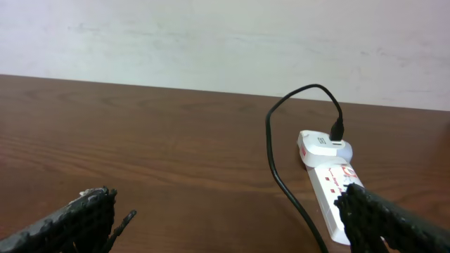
Q: If a waterline drawn on the image rose steadily from its bottom edge, which of the socket located at (x=328, y=178) or the black plug located at (x=337, y=133) would it reach last?
Options: the socket | the black plug
A: the black plug
Q: Scanning the photo from top to bottom, do you reach the socket located at (x=328, y=178) after the black plug located at (x=337, y=133)?
Options: yes | no
A: yes
Q: Coming at the socket located at (x=328, y=178) from the side nearest the gripper: is that from the left or right in the image?
Options: right | left
A: left
